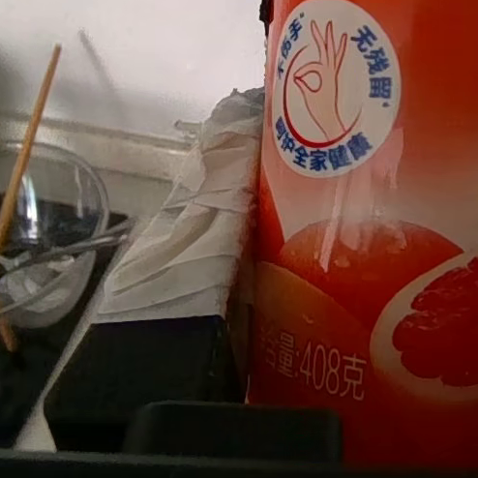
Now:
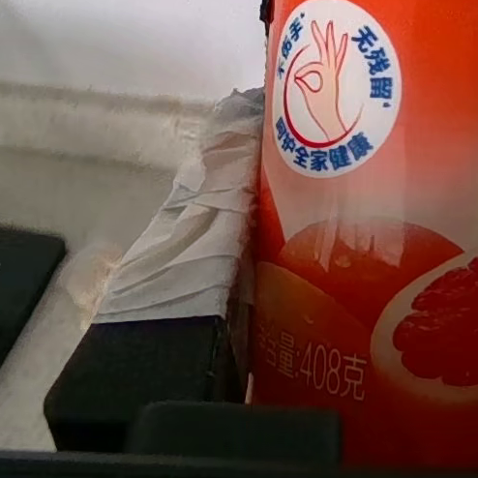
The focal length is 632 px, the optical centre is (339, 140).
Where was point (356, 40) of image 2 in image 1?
moved
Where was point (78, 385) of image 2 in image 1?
on the gripper
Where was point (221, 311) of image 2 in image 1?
on the gripper
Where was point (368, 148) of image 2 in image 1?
moved
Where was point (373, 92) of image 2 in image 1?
moved
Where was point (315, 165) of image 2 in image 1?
moved
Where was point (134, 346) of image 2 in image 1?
on the gripper
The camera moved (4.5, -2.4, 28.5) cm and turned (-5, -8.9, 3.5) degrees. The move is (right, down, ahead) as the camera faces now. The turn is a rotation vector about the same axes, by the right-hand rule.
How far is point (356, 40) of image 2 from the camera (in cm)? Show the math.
Same point in image 1: it moved, so can't triangulate
Depth: about 9.0 cm
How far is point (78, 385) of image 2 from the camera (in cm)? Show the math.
Same point in image 1: it moves with the camera, so can't triangulate
Depth: about 7.5 cm
